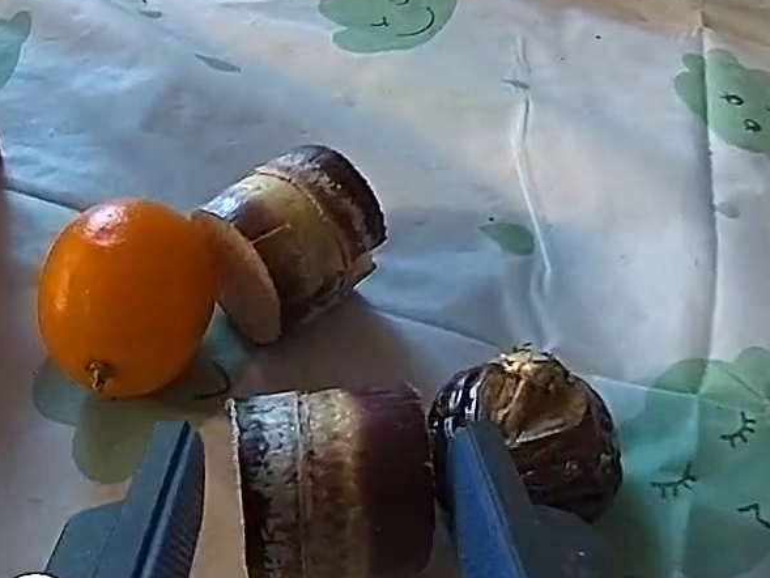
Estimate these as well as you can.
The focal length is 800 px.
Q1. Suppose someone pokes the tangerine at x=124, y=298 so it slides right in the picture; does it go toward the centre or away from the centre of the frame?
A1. Toward the centre

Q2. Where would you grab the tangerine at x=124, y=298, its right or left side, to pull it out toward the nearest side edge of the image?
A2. Left

